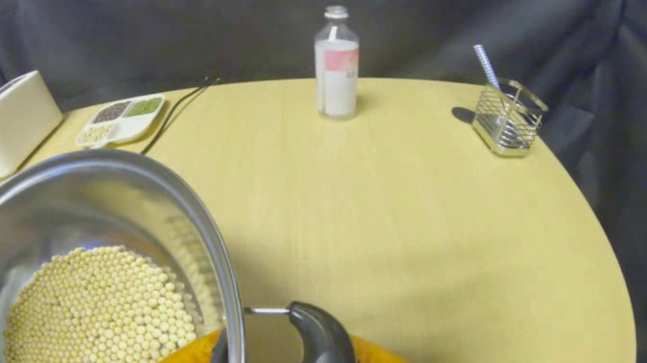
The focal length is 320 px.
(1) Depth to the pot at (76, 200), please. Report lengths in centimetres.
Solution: Approximately 17.5 cm.
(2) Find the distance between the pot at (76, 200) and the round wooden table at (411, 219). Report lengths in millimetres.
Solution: Approximately 328 mm.
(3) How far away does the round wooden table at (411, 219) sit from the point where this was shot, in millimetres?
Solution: Approximately 339 mm.
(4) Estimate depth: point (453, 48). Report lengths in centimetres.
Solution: Approximately 56.4 cm.
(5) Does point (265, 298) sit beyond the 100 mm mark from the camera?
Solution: Yes.
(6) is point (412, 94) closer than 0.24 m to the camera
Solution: No.
